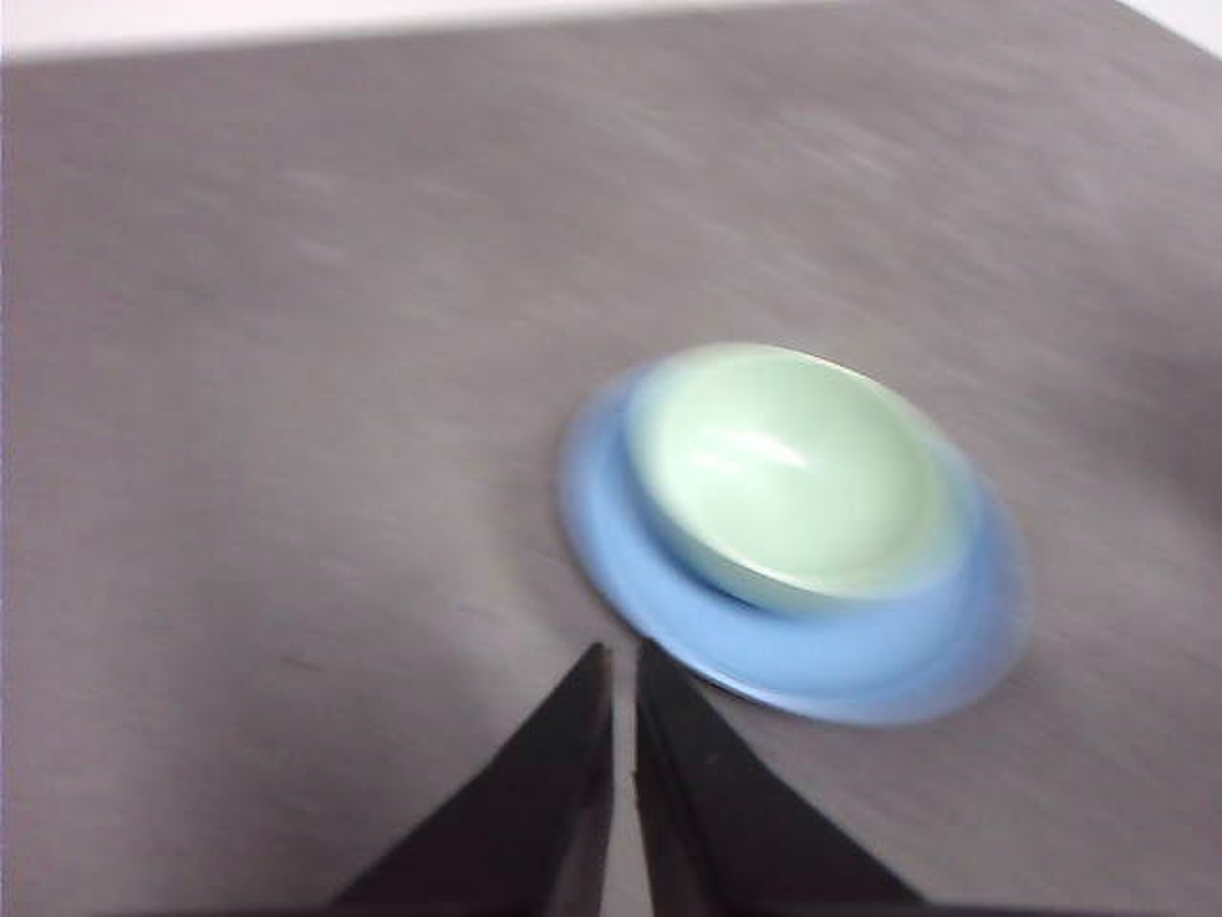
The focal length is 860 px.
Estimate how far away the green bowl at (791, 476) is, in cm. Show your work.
True span ≈ 14.1 cm
Edge pixels: (656, 509), (936, 433)
Span in pixels = √((936 - 656)² + (509 - 433)²) = 290 px
Depth = focal length × true span / span in pixels = 860 × 14.1 / 290 = 41.8 cm
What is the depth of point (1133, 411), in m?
0.52
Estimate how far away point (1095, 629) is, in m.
0.41
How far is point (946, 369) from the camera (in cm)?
52.0
